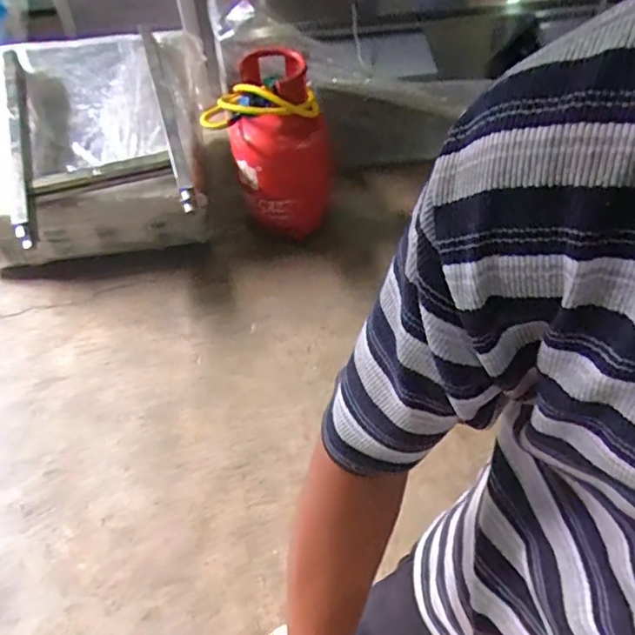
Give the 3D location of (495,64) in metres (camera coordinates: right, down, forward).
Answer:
(0.725, -1.029, 2.269)

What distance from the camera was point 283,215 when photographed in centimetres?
191.7

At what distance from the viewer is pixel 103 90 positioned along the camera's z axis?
1953 millimetres

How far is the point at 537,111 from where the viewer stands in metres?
0.221

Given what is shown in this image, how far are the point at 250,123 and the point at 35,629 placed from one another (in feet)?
4.623

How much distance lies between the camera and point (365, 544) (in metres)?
0.438

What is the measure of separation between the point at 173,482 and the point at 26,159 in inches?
44.12

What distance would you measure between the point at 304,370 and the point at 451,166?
146.3 cm

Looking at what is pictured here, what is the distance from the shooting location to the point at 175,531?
4.692 feet

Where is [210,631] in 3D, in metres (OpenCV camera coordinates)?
(-0.249, 0.732, 1.300)

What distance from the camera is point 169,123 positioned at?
166.8 cm

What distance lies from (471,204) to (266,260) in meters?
1.774

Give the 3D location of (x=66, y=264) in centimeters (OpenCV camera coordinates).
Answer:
(-90.1, -18.9, 200.0)

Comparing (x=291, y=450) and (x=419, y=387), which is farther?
(x=291, y=450)

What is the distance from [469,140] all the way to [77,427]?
160.7 centimetres

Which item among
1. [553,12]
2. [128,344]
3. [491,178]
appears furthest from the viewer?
[553,12]

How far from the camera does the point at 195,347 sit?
179.3cm

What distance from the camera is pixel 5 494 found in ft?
4.977

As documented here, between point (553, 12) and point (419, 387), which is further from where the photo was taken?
point (553, 12)

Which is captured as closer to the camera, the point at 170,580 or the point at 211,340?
the point at 170,580

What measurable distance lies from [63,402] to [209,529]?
2.013 ft

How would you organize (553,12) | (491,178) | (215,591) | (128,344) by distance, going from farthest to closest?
(553,12) > (128,344) > (215,591) > (491,178)

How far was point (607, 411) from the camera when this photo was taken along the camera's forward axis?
0.836 feet
